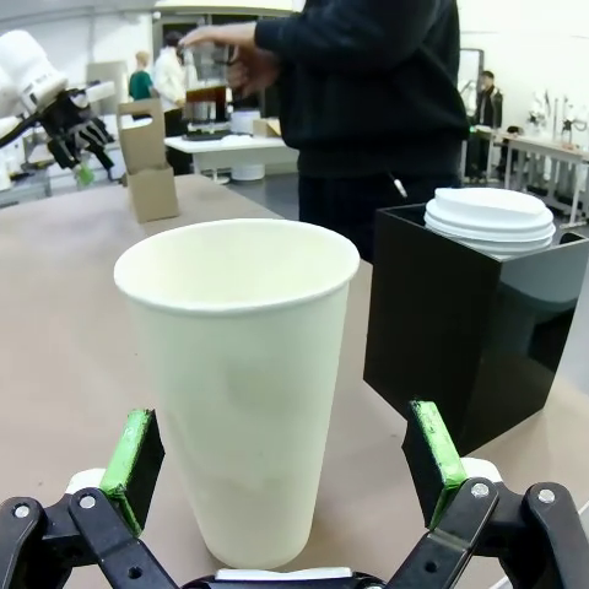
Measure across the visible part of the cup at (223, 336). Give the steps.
True span ≈ 13.2 cm
Opposite edges: (192, 507), (245, 218)
Apparent span = √((245 − 192)² + (507 − 218)²) = 294 px
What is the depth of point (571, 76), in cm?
472.8
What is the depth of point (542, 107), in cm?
405.0
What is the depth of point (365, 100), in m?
0.611
